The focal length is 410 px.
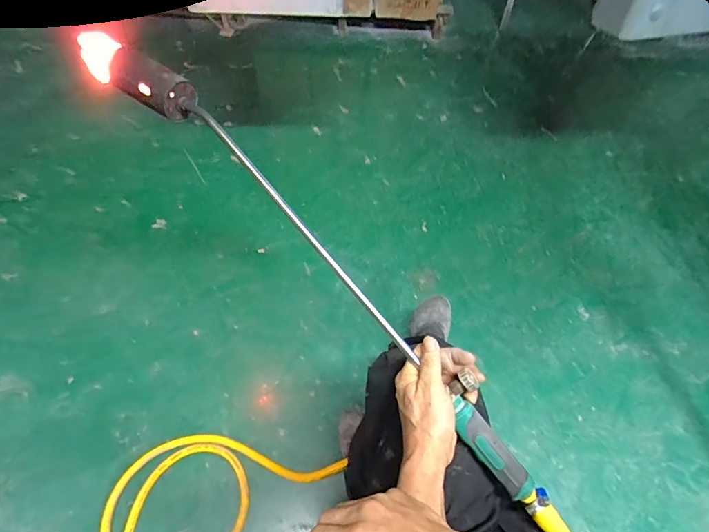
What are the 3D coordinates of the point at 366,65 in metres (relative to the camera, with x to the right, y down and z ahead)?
(0.060, -0.948, 1.958)

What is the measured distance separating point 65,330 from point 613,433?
4.803 ft

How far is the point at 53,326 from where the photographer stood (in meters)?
1.120

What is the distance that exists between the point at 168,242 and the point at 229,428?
61.2 centimetres

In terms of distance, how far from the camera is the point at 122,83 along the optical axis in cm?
48.2

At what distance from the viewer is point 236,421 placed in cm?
101.8

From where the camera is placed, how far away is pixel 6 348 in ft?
3.519

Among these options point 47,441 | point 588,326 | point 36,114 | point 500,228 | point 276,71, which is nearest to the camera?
point 47,441

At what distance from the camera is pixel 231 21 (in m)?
1.866

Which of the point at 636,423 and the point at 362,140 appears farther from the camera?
the point at 362,140

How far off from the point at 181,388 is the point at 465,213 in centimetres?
101.1

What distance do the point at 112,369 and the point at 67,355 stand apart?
0.136m

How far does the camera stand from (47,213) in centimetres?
131.5

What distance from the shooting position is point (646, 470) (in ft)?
3.298

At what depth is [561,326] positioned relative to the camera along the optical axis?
1.182 m

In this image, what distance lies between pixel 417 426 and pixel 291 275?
2.972 ft

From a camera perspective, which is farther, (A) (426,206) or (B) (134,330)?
(A) (426,206)

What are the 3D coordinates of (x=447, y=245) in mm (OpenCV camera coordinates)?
(301, -64, 1329)

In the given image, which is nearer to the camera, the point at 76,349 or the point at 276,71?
the point at 76,349

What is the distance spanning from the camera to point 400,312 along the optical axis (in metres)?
1.187

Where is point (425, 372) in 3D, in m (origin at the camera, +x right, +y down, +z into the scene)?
(0.073, 0.110, 0.421)

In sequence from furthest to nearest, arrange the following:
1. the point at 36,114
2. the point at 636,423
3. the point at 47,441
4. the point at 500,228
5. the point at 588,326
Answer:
the point at 36,114
the point at 500,228
the point at 588,326
the point at 636,423
the point at 47,441

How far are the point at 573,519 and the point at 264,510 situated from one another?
0.688 m
